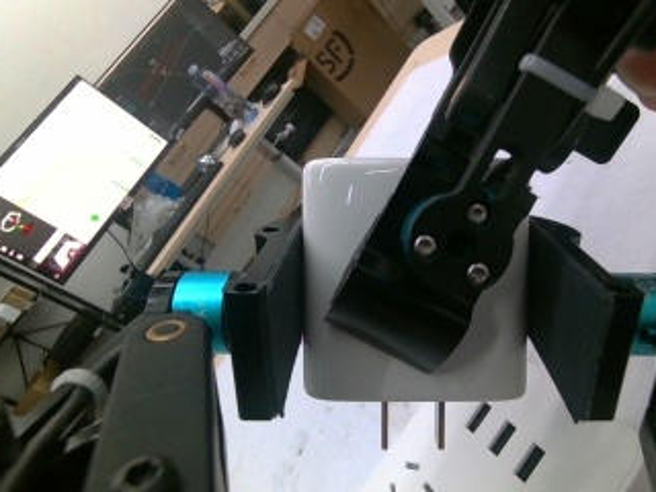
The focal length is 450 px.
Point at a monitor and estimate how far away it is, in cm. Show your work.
Position in the image: (35, 210)
Edge pixels: (0, 254), (115, 108)
Apparent size = √((115 − 0)² + (254 − 108)²) = 186 px
True size ≈ 59.4 cm
Distance = focal length × true size ÷ apparent size = 450 × 59.4 ÷ 186 = 143.7 cm
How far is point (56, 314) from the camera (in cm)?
260.2
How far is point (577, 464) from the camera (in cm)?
14.1
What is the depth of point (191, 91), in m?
1.68
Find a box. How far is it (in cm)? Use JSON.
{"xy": [347, 39], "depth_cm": 247.0}
